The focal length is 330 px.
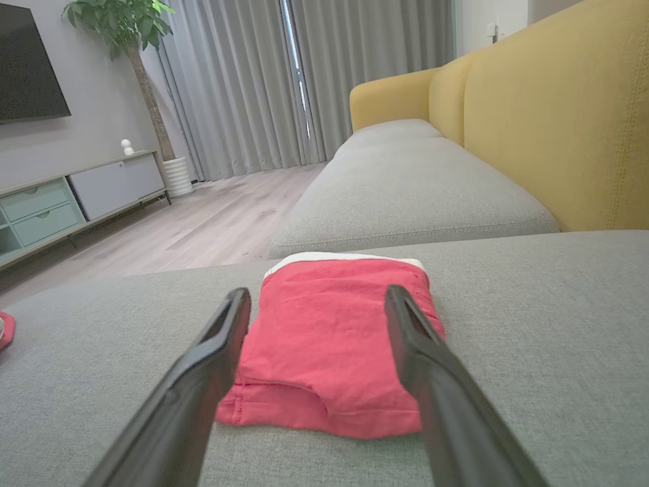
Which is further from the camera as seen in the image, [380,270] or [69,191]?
[69,191]

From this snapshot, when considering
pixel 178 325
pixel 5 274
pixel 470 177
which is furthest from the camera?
pixel 5 274

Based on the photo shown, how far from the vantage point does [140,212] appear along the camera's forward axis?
9.908 ft

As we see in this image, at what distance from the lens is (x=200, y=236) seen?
198.6cm

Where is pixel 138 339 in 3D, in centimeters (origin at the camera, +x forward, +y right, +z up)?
(33.5, -19.6, -10.1)

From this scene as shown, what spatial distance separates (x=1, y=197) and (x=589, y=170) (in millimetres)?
2465

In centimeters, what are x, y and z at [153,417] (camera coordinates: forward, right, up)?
(6.0, -3.3, -3.4)

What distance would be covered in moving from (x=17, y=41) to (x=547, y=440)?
322.8cm

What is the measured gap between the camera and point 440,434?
66 mm

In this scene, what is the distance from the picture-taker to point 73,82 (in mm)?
2602

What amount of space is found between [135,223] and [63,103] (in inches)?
38.88

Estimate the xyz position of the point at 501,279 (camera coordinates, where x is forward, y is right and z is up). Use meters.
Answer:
(0.333, 0.175, -0.036)

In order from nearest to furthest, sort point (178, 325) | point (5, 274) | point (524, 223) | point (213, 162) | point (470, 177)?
point (178, 325) → point (524, 223) → point (470, 177) → point (5, 274) → point (213, 162)

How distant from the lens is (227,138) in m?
3.88

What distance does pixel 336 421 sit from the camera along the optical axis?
0.636ft

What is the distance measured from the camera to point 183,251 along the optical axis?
1.78 metres

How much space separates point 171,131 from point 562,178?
394.6cm

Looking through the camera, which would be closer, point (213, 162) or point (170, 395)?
point (170, 395)

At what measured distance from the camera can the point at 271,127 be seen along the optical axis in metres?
3.76

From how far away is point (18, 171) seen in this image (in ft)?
6.96

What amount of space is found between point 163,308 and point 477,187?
632mm

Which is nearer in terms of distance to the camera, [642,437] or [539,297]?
[642,437]

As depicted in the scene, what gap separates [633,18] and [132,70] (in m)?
3.89
